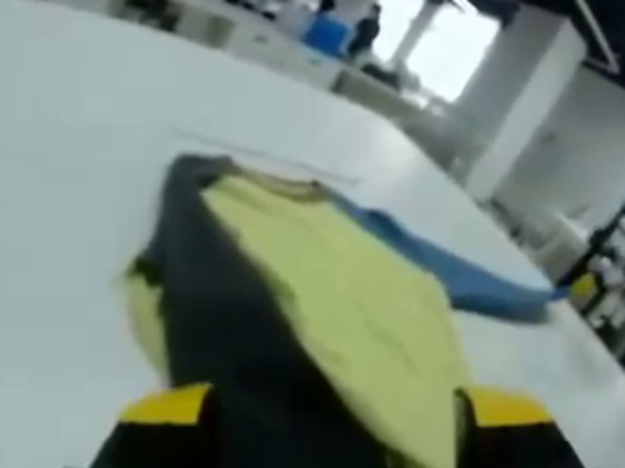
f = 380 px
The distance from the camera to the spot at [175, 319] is 0.208 meters.
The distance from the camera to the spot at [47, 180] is 0.251 meters.
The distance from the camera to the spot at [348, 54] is 2.612 meters.
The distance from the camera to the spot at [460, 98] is 4.320 meters.
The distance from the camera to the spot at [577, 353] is 0.478 meters.
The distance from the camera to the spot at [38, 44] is 0.432 meters.
